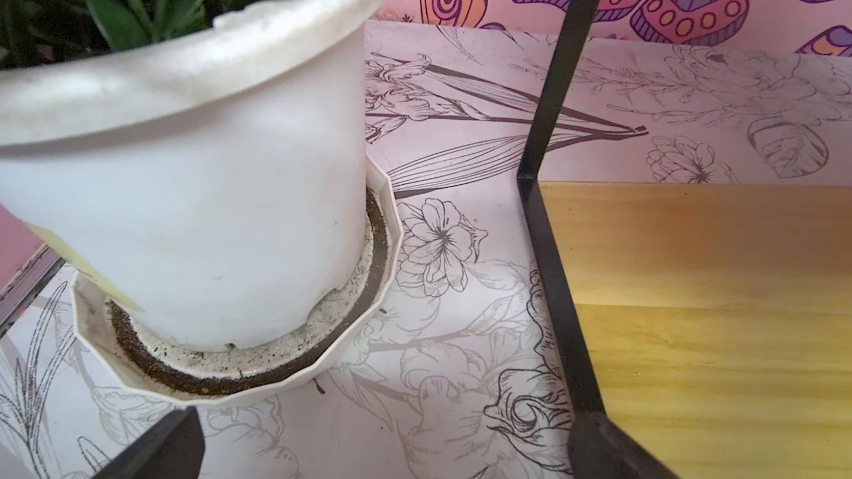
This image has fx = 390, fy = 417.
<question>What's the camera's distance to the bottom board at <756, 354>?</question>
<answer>16.9 centimeters</answer>
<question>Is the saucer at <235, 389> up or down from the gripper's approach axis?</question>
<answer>Down</answer>
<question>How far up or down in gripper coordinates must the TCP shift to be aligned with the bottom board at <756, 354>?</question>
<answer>3.9 centimeters down</answer>
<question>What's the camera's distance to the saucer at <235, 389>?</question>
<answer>17.0 centimeters</answer>
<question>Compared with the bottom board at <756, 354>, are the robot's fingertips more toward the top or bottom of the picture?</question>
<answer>Bottom</answer>
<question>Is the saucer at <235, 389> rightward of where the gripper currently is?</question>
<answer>No</answer>
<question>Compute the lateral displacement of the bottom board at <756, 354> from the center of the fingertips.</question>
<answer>15.8 centimeters right</answer>
